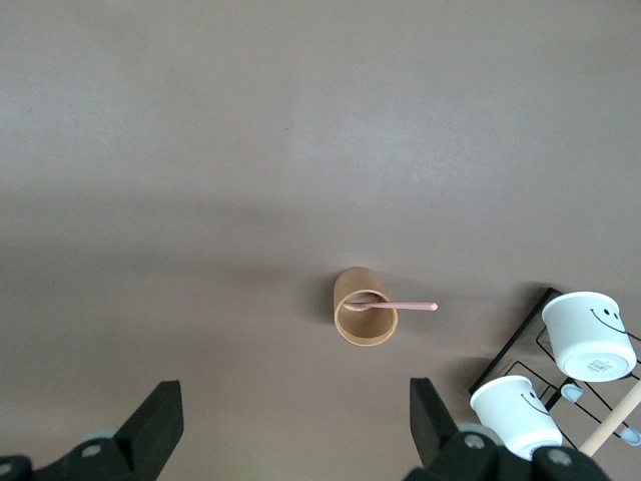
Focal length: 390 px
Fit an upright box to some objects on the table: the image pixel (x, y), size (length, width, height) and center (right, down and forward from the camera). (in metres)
- brown cup: [367, 327]; [0.082, 0.081, 0.120]; [0.061, 0.089, 0.570] m

